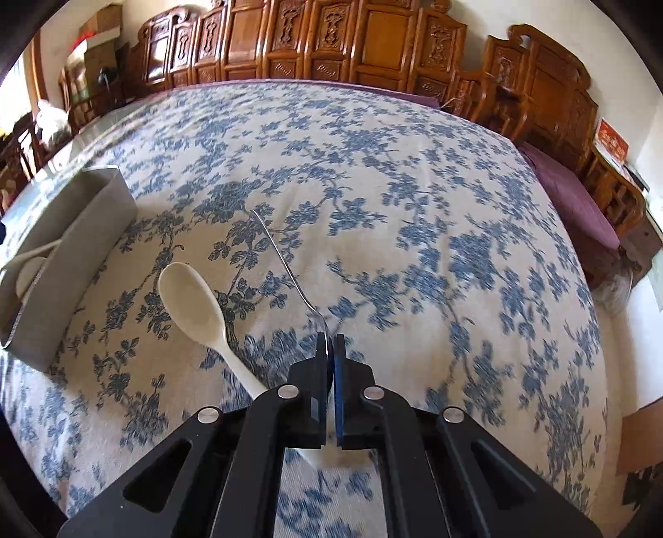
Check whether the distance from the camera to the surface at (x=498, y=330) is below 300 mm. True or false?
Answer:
True
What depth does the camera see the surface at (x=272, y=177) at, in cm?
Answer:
It's roughly 23.9 cm from the lens.
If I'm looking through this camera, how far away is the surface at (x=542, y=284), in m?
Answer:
I'd say 0.188 m.
